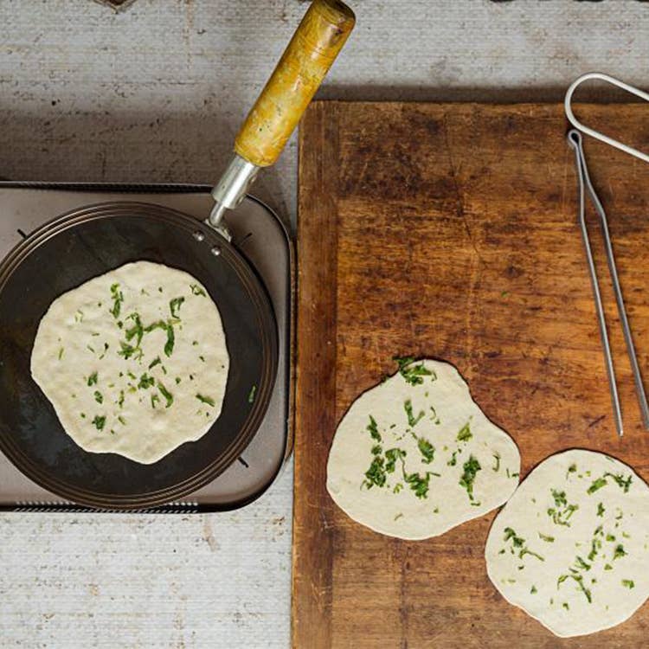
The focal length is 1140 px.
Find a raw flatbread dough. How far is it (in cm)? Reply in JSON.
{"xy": [133, 362], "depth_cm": 91.4}
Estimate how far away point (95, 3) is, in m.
1.003
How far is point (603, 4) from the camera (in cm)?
99.8
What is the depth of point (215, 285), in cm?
91.9
